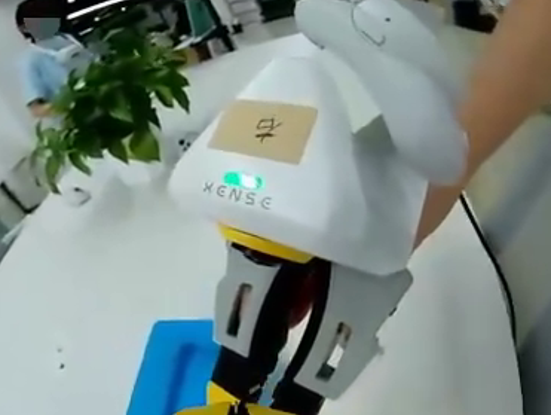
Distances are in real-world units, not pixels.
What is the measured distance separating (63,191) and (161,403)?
879 mm

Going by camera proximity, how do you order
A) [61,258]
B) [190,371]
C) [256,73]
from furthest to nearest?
[256,73] → [61,258] → [190,371]

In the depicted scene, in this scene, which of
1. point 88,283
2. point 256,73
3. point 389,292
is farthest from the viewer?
point 256,73

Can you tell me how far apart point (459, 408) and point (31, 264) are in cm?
87.8

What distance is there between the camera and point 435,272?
12.51 inches

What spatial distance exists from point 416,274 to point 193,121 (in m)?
0.74

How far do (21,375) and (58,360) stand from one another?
112 mm

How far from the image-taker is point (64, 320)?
42.5cm

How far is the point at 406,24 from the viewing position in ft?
0.18

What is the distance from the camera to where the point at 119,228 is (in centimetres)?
57.4

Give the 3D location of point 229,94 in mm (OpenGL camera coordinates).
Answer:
(-138, 362, -951)

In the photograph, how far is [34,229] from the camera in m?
0.75

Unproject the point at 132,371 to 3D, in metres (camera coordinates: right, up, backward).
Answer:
(-0.176, -0.201, -0.324)

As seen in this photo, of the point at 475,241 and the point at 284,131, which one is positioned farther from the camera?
the point at 475,241

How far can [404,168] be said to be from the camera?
7.6 cm

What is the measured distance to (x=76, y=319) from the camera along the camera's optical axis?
0.42m

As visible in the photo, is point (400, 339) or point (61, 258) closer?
point (400, 339)

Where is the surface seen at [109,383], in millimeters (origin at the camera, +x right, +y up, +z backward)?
(-212, -222, -317)

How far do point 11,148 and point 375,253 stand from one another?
3298 millimetres

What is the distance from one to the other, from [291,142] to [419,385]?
0.905ft

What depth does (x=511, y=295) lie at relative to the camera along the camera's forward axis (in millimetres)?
267

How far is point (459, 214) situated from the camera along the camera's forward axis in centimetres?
36.6

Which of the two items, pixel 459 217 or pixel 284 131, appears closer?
pixel 284 131
